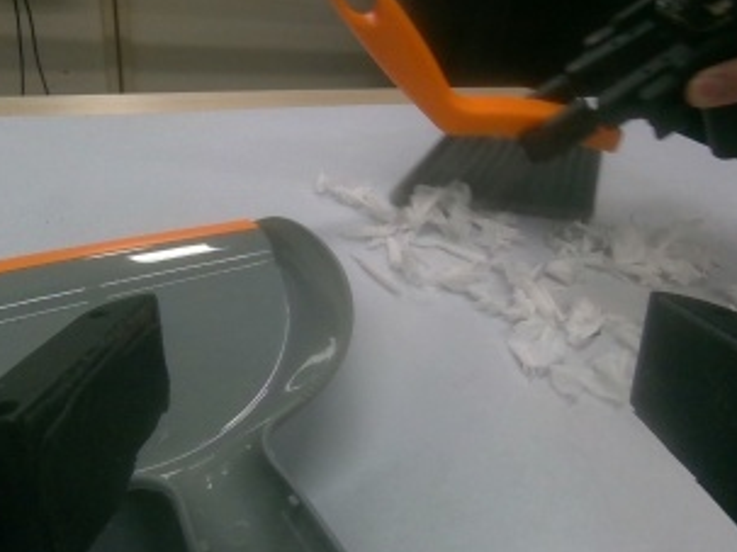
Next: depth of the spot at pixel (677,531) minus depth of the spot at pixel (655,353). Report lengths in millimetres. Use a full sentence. With the spot at pixel (655,353) set to zero depth, the spot at pixel (677,531) sits at 95 mm.
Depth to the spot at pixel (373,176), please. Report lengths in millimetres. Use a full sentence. In camera coordinates, the spot at pixel (373,176) has a depth of 368 mm.
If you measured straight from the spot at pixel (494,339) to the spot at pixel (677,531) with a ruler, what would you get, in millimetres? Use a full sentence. The spot at pixel (677,531) lies at a distance from the spot at pixel (494,339) of about 100 mm.
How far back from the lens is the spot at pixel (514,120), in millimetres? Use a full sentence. Seen from the camera, the spot at pixel (514,120) lies at a depth of 304 mm.
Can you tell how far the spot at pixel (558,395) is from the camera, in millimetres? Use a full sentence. Relative to the camera, the spot at pixel (558,395) sits at a depth of 227 mm.
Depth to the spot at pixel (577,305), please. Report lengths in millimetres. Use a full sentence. The camera sees the spot at pixel (577,305) at a depth of 285 mm.
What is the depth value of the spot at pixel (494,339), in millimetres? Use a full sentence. The spot at pixel (494,339) has a depth from the camera of 250 mm.
